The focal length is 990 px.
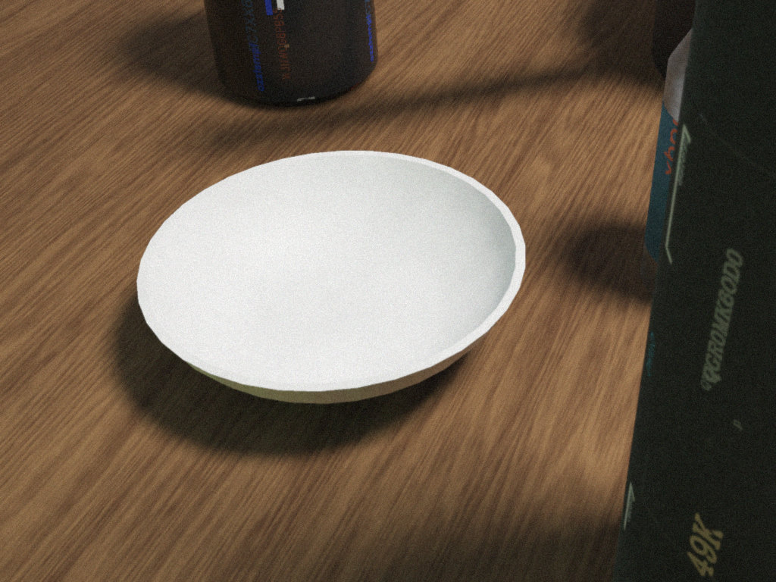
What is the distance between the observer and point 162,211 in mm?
406

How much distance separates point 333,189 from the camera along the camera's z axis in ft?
1.230

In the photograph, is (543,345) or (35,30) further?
(35,30)

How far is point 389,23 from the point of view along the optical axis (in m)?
0.531

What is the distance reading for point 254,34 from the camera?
44.0cm

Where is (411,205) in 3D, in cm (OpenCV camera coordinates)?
(0.9, -3.2, 36.8)

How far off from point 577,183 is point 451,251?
0.259 ft

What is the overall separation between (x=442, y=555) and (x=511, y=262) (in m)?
0.099

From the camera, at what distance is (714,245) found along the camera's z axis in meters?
0.154

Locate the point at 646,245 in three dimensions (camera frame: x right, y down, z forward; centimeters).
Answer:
(9.0, -1.6, 34.5)

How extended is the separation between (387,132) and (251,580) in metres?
0.234

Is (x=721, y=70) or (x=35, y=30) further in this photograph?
(x=35, y=30)

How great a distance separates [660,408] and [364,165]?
20.7cm

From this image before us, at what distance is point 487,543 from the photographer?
0.893 feet

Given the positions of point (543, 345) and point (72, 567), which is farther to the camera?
point (543, 345)

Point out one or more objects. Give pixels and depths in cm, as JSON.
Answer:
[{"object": "bowl", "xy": [332, 275], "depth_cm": 36.1}]

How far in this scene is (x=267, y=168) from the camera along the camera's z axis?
14.53 inches

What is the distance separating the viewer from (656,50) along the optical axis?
0.472 m
